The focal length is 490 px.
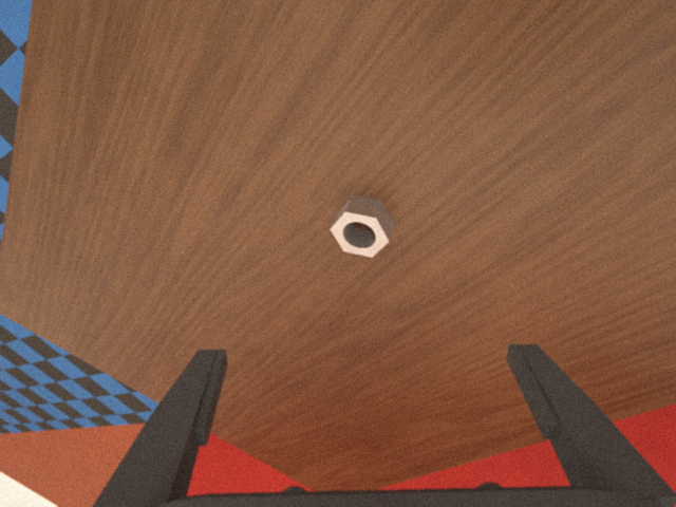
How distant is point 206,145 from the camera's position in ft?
0.811

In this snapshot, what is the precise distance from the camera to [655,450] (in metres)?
0.571

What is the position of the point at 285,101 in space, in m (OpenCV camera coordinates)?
(-0.023, -0.067, 0.218)

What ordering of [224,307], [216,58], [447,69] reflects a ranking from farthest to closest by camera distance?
[224,307] > [216,58] > [447,69]

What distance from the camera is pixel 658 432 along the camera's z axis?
58.3 cm

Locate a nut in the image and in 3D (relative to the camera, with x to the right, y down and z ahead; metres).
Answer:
(357,236), at (0.010, -0.009, 0.252)

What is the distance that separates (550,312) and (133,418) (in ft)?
1.489

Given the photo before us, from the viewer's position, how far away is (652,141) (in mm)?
185

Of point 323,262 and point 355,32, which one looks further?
point 323,262

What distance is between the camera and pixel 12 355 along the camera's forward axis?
50.7cm

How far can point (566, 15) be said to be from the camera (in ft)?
0.543

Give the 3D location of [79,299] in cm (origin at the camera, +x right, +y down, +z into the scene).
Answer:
(-20.3, 3.6, 38.8)

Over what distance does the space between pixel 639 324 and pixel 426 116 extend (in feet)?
0.500

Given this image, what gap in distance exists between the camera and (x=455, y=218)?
0.768 feet

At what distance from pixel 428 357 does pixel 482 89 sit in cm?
17.8

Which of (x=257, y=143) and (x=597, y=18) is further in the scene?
(x=257, y=143)

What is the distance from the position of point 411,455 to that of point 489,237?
0.803ft

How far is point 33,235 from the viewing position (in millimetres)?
345
